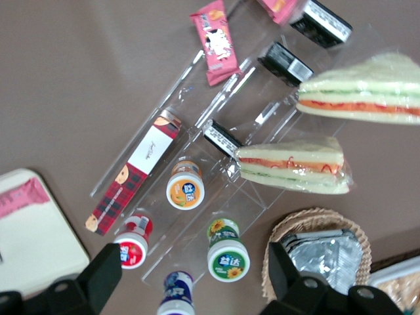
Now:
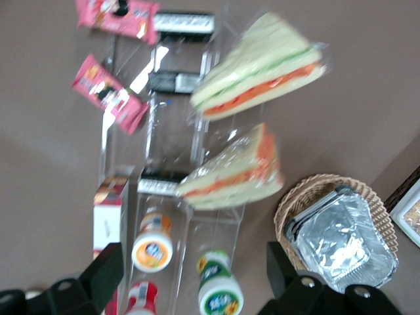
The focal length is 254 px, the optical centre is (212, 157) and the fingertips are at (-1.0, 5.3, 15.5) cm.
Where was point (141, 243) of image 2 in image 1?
[183, 178]
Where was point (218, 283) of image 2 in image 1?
[236, 245]
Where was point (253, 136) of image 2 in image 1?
[331, 143]
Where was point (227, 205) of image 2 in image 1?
[276, 186]
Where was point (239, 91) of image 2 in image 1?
[350, 99]
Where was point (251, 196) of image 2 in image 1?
[311, 187]
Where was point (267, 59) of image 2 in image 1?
[394, 86]
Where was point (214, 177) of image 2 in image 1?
[287, 156]
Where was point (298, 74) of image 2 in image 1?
[408, 111]
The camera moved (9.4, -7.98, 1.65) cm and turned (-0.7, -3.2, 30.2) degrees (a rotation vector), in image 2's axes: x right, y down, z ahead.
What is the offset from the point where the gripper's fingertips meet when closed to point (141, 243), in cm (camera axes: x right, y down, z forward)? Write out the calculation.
Match in image 1: (183, 178)
Lens distortion: small
Corrected for the turn = (183, 178) rotated by (0.7, 3.2, -30.2) degrees = (210, 183)
Parallax in x = 210 − 141 = 69 px
Pixels from centre = 210 − 212 = -2 px
Depth = (focal length × move right − pixels from centre × move ahead) / parallax = (254 × 9.4 − (-2) × 1.65) / 69 = (2387.6 − (-3.3)) / 69 = 2390.9 / 69 = 34.7 cm
Right of the camera ≈ -9.8 cm
Down from the camera ≈ 11.8 cm
From the fingertips = (right, down, depth) − fingertips = (-9.8, 11.8, 34.7) − (-1.0, 5.3, 15.5) = (-8.8, 6.5, 19.2) cm
If I closed now, would that point be between the fingertips? no
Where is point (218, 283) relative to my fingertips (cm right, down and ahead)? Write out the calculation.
Match in image 1: (236, 245)
Lens distortion: small
Corrected for the turn = (236, 245) rotated by (0.7, 3.2, -30.2) degrees = (290, 215)
Parallax in x = 290 − 218 = 72 px
Pixels from centre = 290 − 212 = 78 px
Depth = (focal length × move right − pixels from centre × move ahead) / parallax = (254 × 9.4 − 78 × 1.65) / 72 = (2387.6 − 128.7) / 72 = 2258.9 / 72 = 31.4 cm
Right of the camera = (x − centre x) × depth / focal length = (218 − 212) × 31.4 / 254 = 0.7 cm
Down from the camera = (y − centre y) × depth / focal length = (283 − 157) × 31.4 / 254 = 15.6 cm
From the fingertips = (right, down, depth) − fingertips = (0.7, 15.6, 31.4) − (-1.0, 5.3, 15.5) = (1.7, 10.3, 15.9) cm
If I closed now, would that point be between the fingertips? no
